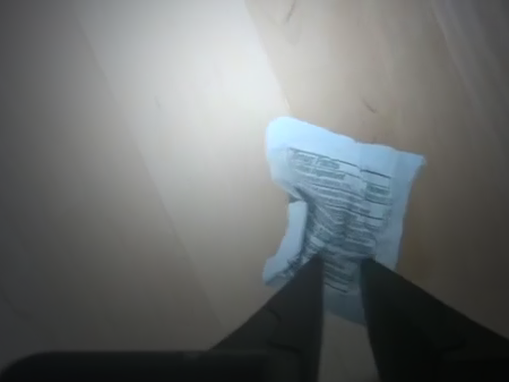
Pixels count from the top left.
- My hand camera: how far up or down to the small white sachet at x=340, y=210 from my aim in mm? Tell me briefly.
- 22 mm up relative to the gripper axis.
